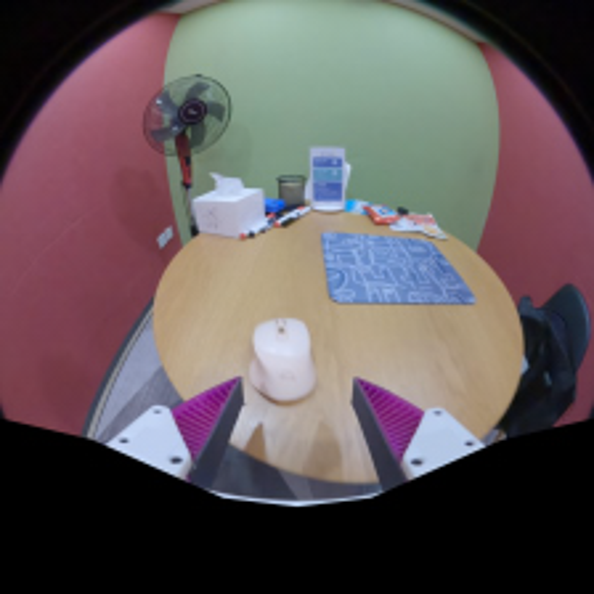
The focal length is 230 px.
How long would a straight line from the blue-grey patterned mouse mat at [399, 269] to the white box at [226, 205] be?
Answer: 39.1 centimeters
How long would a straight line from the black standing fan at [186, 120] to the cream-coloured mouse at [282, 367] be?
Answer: 104.7 centimeters
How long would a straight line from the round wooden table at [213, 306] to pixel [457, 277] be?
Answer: 48.1 centimeters
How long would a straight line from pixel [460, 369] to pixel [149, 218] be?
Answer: 166.6 centimeters
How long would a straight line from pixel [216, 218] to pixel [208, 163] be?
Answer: 109.1 centimeters
